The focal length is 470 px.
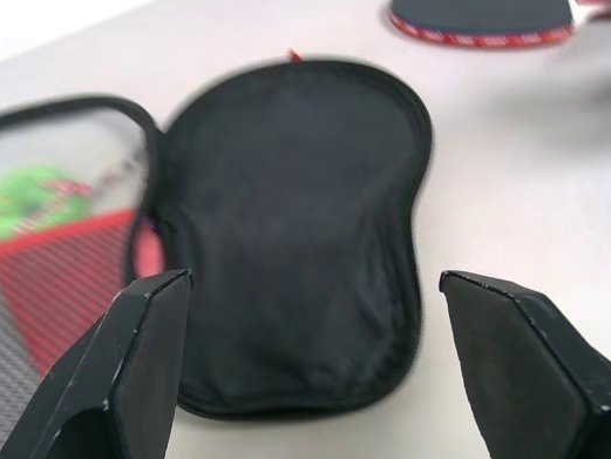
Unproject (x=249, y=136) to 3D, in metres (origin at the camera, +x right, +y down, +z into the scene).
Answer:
(-0.036, -0.059, 0.296)

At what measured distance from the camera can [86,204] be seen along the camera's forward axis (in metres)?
0.257

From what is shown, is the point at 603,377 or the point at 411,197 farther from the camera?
the point at 411,197

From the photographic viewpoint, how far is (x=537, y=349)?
0.071 m

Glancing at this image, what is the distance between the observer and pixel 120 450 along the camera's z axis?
2.34 inches

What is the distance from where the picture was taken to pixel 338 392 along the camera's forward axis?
181 mm

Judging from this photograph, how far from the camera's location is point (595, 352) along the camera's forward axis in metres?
0.069

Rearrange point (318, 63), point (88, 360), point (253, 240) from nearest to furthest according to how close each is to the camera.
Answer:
point (88, 360)
point (253, 240)
point (318, 63)

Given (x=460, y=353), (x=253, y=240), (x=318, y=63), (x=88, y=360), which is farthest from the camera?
(x=318, y=63)

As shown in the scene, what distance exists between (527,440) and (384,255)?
15.1cm

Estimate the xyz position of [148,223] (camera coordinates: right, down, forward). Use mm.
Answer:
(-82, -3, 238)

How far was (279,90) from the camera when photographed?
1.085 ft

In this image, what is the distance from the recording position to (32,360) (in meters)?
0.187

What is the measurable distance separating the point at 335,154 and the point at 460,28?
190 millimetres

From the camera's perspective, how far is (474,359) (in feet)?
0.300

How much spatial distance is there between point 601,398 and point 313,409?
133 millimetres

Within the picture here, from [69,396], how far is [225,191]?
0.676ft

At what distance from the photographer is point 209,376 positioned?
0.188 meters

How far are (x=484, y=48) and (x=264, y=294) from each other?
28.9cm

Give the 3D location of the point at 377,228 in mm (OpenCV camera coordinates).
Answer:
(35, 0, 233)

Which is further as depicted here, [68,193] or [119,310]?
[68,193]
